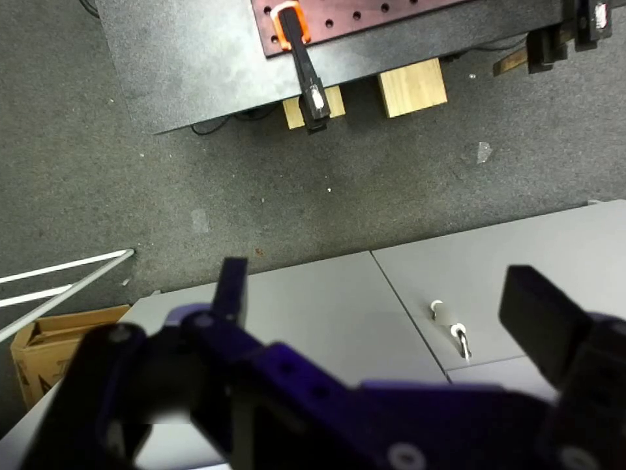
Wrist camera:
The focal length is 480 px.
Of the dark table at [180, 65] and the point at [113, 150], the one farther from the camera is the point at [113, 150].
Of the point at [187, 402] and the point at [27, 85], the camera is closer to the point at [187, 402].
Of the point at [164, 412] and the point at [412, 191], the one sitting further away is the point at [412, 191].
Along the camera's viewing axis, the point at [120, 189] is 117 cm out.
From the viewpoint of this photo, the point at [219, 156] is 116 cm away.
